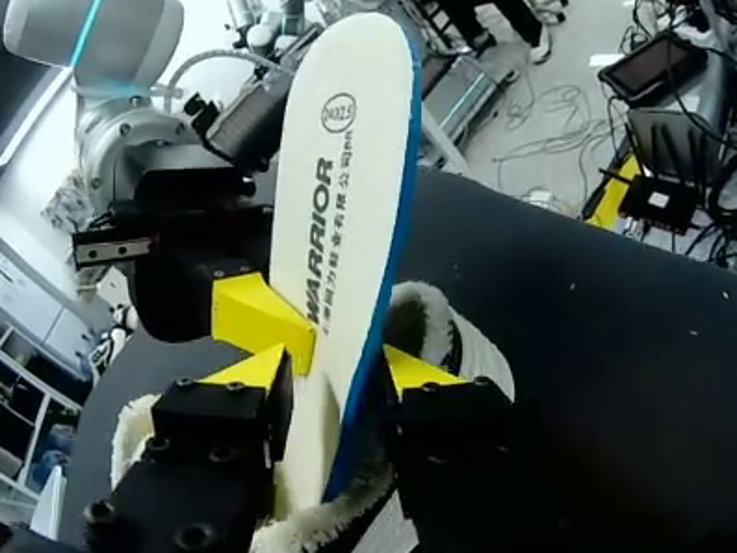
Quick sanity check: the insole at column 336, row 182 more than 6 cm out from the camera? Reply YES or NO. Answer: YES
What distance is the spot at column 409, row 359 from the camera at? No need to be exact. Answer: About 11 cm
Which would the camera see as farther away: the spot at column 511, row 214 or the spot at column 348, row 26? Answer: The spot at column 511, row 214
Relative to the camera, is the spot at column 32, row 366 farther off than the spot at column 158, row 134? Reply YES or NO. Answer: YES
Find the depth of the spot at column 593, row 236. No need to be exact. Answer: About 16 cm
How far away from the viewer does the spot at column 296, row 145 sit? No need to be exact. Answer: About 12 cm
